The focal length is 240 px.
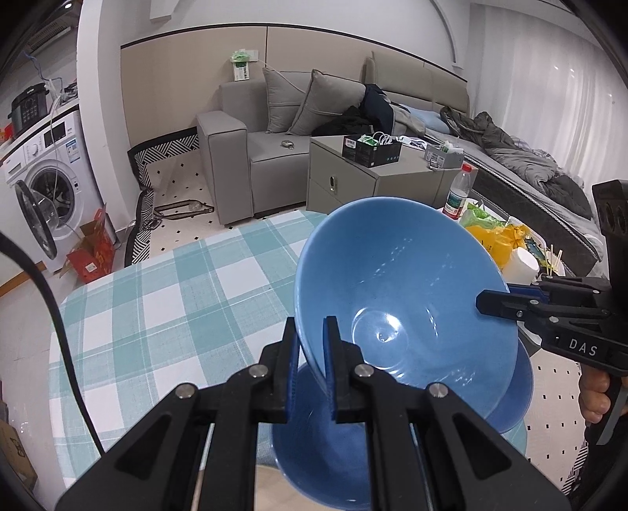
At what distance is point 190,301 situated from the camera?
0.360m

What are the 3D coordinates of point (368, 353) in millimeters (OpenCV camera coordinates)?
(45, 74, 181)

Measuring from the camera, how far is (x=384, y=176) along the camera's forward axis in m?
0.659

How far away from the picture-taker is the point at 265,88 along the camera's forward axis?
131.7 cm

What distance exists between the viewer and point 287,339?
0.101 m

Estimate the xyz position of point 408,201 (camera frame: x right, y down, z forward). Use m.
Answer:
(0.075, -0.047, 0.173)

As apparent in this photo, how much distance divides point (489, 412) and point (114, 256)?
1542 mm

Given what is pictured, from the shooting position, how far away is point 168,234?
1.176 metres

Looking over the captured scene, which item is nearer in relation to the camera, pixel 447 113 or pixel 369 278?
pixel 369 278

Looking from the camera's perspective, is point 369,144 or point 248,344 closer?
point 248,344

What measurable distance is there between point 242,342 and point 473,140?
7.940ft

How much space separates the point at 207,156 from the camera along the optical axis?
1002mm

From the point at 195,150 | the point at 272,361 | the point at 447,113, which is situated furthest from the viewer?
the point at 447,113

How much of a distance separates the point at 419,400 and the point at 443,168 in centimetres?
95.9

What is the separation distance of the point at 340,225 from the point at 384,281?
7.1cm

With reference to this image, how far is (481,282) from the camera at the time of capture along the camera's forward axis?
0.532 ft

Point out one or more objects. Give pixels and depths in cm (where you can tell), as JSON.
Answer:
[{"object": "grey sofa", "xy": [251, 138]}, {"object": "white washing machine", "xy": [43, 173]}, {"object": "grey cabinet", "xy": [353, 181], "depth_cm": 77.0}]

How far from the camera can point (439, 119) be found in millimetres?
1755
